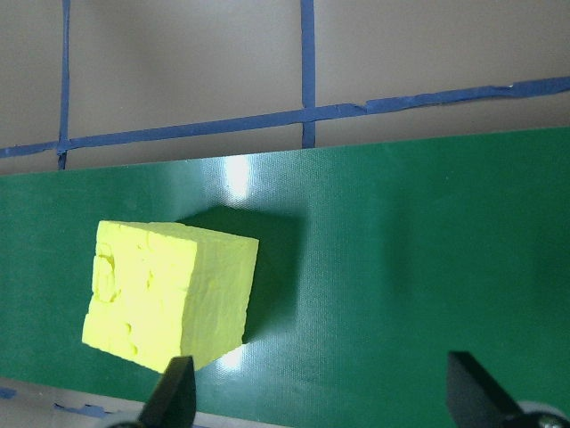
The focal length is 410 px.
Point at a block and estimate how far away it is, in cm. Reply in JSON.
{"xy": [173, 281], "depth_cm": 18.8}
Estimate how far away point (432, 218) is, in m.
0.197
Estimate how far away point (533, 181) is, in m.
0.182
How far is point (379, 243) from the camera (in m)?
0.205
